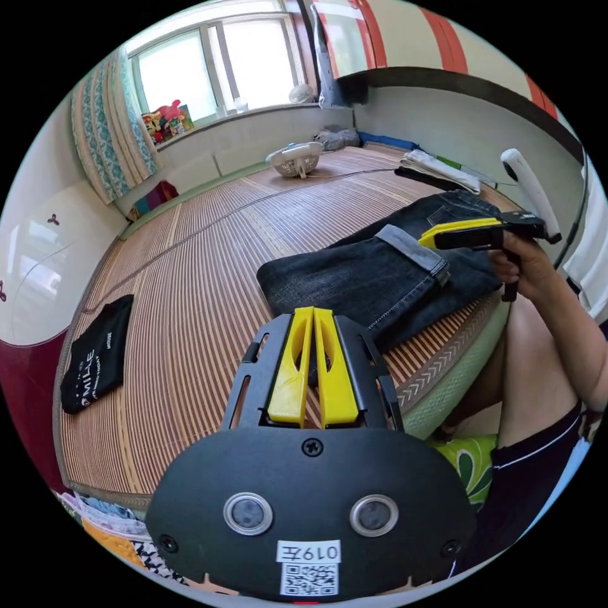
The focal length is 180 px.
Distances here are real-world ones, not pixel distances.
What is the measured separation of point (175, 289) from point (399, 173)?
48.88 inches

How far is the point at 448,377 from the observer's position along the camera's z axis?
252 mm

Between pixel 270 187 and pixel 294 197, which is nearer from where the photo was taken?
pixel 294 197

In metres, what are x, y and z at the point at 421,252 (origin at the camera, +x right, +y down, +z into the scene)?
(0.281, -0.125, 0.360)

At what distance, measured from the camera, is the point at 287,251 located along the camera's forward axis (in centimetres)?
46.9

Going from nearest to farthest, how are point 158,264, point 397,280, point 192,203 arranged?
point 397,280 < point 158,264 < point 192,203

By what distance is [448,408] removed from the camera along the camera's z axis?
246 mm

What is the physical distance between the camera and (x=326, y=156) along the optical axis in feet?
4.273

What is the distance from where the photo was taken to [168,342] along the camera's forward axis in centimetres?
36.0

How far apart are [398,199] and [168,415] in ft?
3.219

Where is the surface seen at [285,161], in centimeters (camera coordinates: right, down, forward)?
(-11.6, -87.1, 88.5)

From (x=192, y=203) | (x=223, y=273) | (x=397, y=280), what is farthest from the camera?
(x=192, y=203)

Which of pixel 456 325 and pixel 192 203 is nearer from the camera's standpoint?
pixel 456 325

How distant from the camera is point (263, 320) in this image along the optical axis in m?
0.354

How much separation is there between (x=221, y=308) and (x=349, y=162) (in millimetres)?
1374

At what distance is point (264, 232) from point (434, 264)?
0.501m

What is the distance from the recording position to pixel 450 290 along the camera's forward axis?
317 millimetres

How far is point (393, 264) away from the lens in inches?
14.62

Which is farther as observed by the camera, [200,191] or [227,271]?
[200,191]

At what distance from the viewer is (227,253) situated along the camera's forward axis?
517 millimetres

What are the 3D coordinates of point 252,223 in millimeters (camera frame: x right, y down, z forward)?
(-191, -298, 610)

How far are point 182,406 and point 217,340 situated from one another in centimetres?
15.7

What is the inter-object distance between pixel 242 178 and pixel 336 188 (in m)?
0.975
